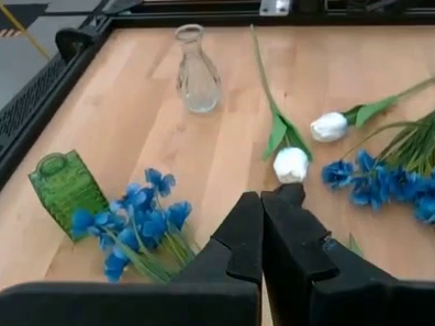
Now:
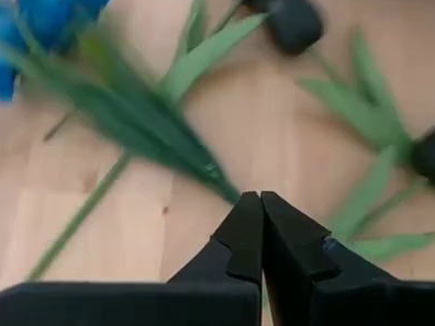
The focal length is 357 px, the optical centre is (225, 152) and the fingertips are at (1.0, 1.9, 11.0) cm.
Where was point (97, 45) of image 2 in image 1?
[179, 245]
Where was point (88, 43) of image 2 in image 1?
[174, 243]
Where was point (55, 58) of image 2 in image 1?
[153, 254]
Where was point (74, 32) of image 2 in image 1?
[166, 235]
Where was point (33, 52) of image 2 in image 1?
[141, 250]
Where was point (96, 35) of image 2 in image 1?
[178, 238]
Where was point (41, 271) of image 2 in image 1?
out of view
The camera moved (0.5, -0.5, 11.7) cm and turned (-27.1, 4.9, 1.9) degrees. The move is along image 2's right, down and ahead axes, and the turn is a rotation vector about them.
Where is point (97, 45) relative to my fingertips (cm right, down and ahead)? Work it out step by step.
Same point in image 1: (179, 245)
Lens distortion: small
Without the rotation = (179, 245) rotated by (27.1, -4.9, -1.9) degrees = (148, 75)
Disparity in x = 148 − 97 = 51 px
Pixels from centre = 148 − 225 = -77 px
Depth = (focal length × move right − pixels from centre × move ahead) ÷ disparity = (357 × 0.5 − (-77) × 11.7) ÷ 51 = (178.5 − (-900.9)) ÷ 51 = 1079.4 ÷ 51 = 21.2 cm
Right of the camera = (x − centre x) × depth ÷ focal length = (97 − 225) × 21.2 ÷ 357 = -7.6 cm
Down from the camera = (y − centre y) × depth ÷ focal length = (45 − 152) × 21.2 ÷ 357 = -6.4 cm
Offset = (right, down, depth) − fingertips = (-7.6, -6.4, 21.2) − (1.0, 1.9, 11.0) = (-8.6, -8.3, 10.2) cm
Between the fingers? no
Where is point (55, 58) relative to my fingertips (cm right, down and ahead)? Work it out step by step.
Same point in image 1: (153, 254)
Lens distortion: small
Without the rotation = (153, 254) rotated by (27.1, -4.9, -1.9) degrees = (123, 85)
Disparity in x = 123 − 55 = 68 px
Pixels from centre = 123 − 225 = -102 px
Depth = (focal length × move right − pixels from centre × move ahead) ÷ disparity = (357 × 0.5 − (-102) × 11.7) ÷ 68 = (178.5 − (-1193.4)) ÷ 68 = 1371.9 ÷ 68 = 20.2 cm
Right of the camera ≈ -9.7 cm
Down from the camera ≈ -5.4 cm
Offset = (right, down, depth) − fingertips = (-9.7, -5.4, 20.2) − (1.0, 1.9, 11.0) = (-10.7, -7.3, 9.2) cm
Between the fingers? no
